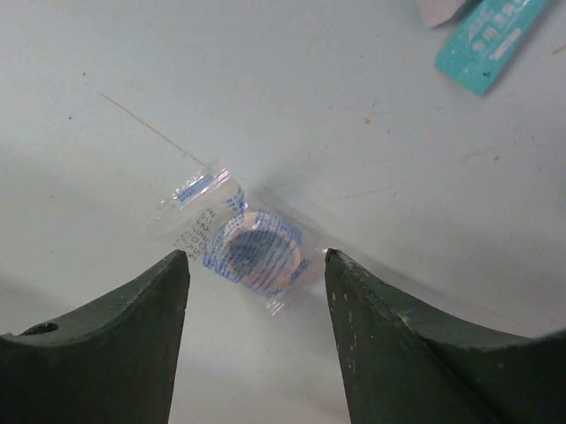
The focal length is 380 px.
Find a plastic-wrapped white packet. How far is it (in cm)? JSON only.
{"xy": [255, 238], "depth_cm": 17.5}
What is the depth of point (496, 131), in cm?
16.9
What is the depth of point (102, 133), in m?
0.160
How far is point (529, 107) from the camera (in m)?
0.166
